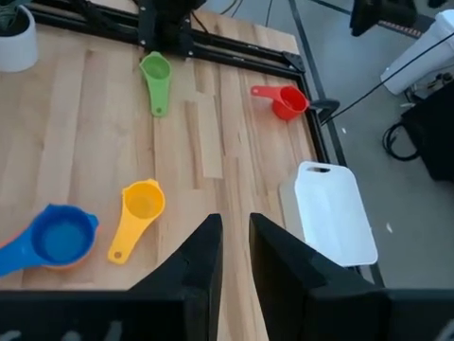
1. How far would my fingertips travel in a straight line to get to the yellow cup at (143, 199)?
40.6 cm
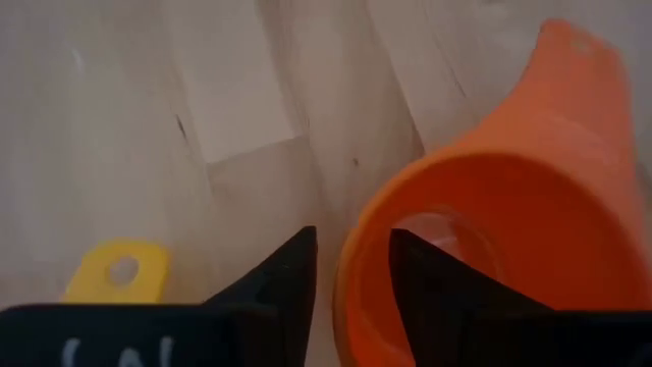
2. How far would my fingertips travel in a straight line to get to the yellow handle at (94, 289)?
8.5 cm
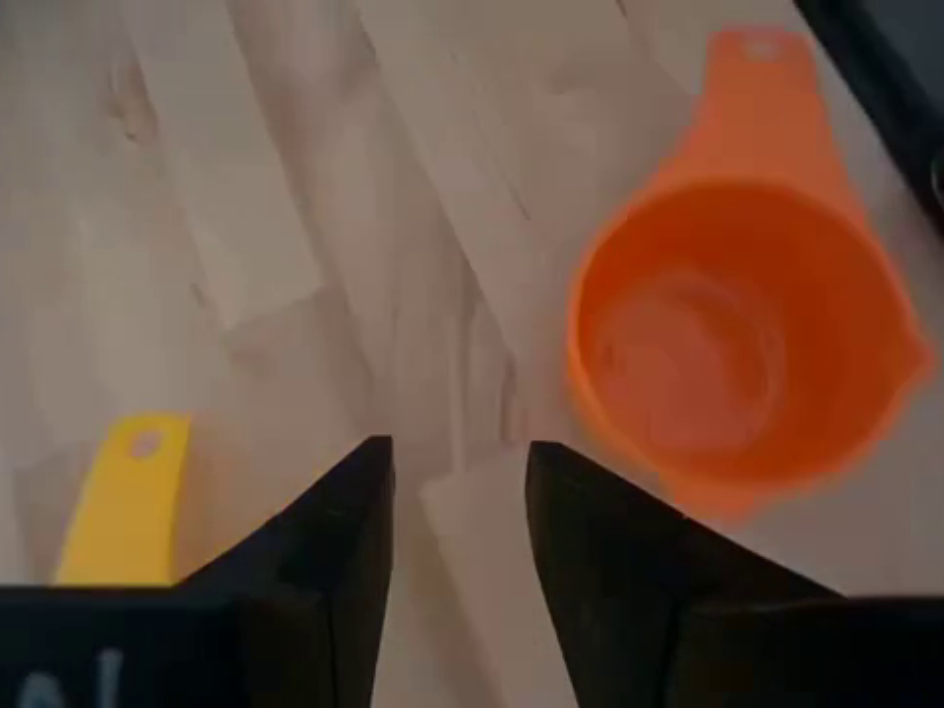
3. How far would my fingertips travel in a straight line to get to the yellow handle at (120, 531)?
13.5 cm
